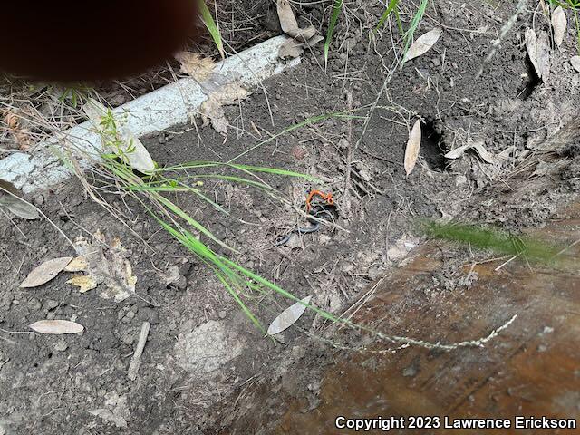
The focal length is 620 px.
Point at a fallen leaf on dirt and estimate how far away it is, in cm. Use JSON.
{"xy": [123, 139], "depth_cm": 72.9}
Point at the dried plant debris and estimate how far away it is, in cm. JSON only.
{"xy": [106, 267], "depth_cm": 70.8}
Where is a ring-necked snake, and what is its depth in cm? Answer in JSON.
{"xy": [314, 216], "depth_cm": 78.1}
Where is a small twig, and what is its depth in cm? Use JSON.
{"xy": [139, 352], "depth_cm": 69.5}
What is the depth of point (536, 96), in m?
0.85
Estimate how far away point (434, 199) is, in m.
0.81
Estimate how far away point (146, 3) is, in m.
0.28
